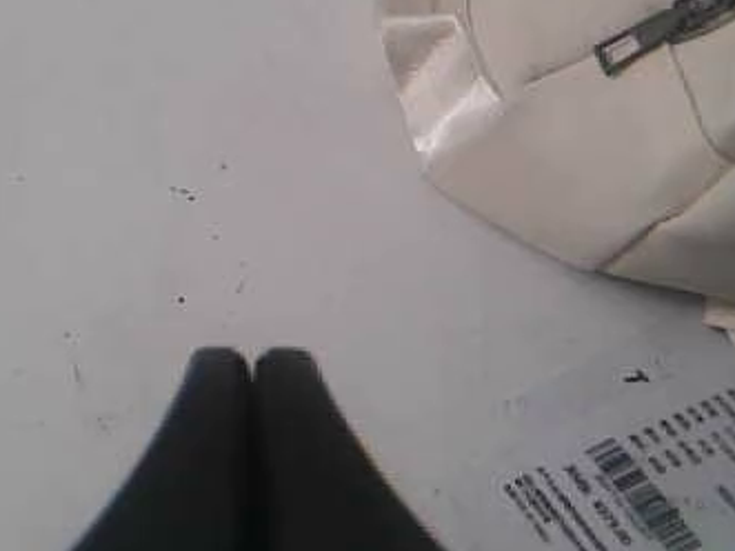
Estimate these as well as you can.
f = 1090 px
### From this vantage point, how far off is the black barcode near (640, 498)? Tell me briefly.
Seen from the camera, the black barcode near (640, 498) lies at a depth of 0.265 m.

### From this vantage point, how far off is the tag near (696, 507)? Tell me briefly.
Seen from the camera, the tag near (696, 507) lies at a depth of 0.266 m.

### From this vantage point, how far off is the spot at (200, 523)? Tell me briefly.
Seen from the camera, the spot at (200, 523) lies at a depth of 0.084 m.

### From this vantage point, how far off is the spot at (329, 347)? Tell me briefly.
Seen from the camera, the spot at (329, 347) lies at a depth of 0.285 m.

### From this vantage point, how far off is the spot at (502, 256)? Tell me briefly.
Seen from the camera, the spot at (502, 256) lies at a depth of 0.311 m.

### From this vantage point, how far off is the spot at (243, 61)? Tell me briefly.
Seen from the camera, the spot at (243, 61) lies at a depth of 0.361 m.

